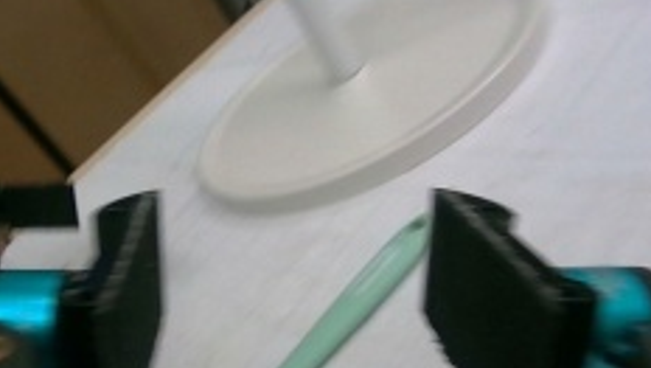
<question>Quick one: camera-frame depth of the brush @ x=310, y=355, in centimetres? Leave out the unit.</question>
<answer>21.5</answer>
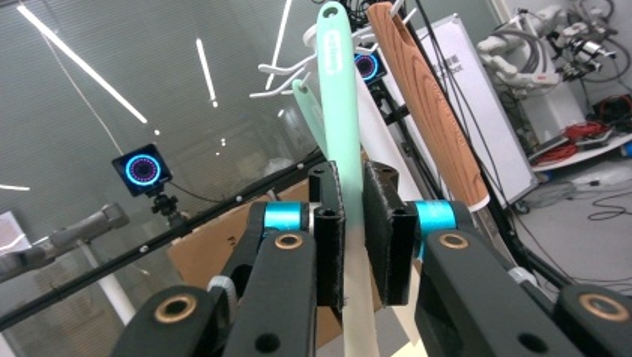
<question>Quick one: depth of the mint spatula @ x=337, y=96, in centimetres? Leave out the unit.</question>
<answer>11.7</answer>
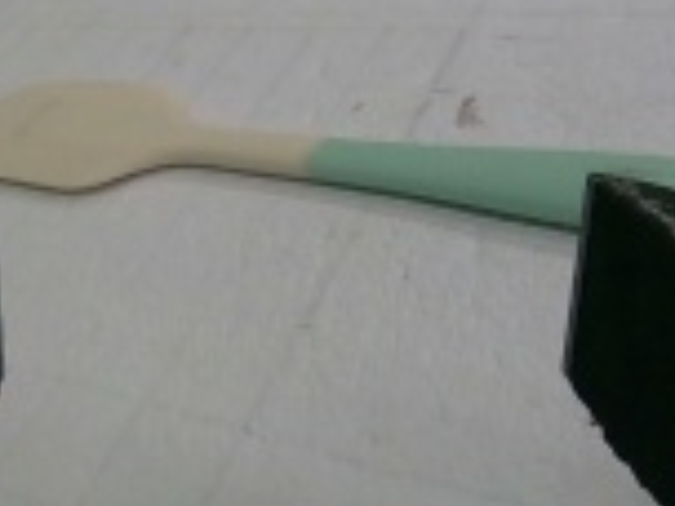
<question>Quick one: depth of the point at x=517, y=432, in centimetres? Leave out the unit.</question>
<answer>15.0</answer>
